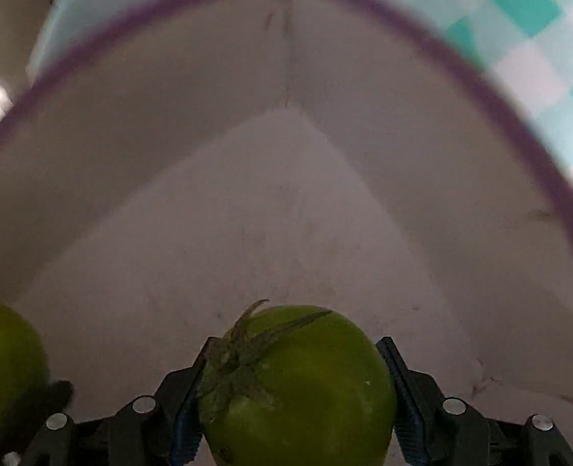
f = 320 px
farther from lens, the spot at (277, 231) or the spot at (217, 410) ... spot at (277, 231)
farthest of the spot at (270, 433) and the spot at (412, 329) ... spot at (412, 329)
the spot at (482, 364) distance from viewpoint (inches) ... 6.0
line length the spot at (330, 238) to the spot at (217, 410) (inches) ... 4.6
